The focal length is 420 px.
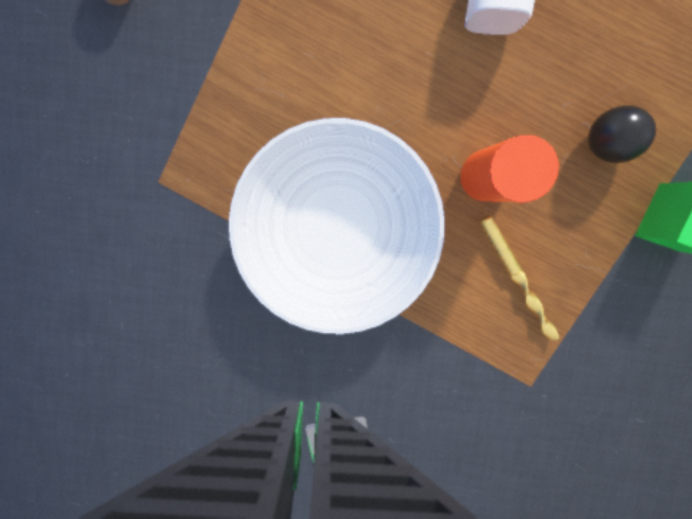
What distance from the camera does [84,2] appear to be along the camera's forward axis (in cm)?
32.7

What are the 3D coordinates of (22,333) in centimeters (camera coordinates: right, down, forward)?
(-29.6, 6.8, 36.9)

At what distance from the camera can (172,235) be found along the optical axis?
353 mm

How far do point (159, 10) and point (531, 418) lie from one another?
1.484 feet

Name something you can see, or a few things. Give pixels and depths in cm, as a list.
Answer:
- cylinder (511, 170): 26.4 cm
- ball (622, 134): 29.7 cm
- bowl (336, 225): 34.4 cm

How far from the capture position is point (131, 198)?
34.9 centimetres

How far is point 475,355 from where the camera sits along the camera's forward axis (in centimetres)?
36.1

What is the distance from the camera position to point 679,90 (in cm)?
32.8

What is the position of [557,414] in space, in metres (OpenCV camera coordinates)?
(0.177, 0.131, 0.367)

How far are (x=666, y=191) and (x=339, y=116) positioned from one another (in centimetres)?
25.0

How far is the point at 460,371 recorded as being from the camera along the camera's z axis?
0.36 m

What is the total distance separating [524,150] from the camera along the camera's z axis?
0.26 meters

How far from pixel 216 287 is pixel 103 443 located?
189 millimetres

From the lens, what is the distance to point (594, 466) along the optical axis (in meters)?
0.37

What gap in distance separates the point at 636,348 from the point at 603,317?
0.04m
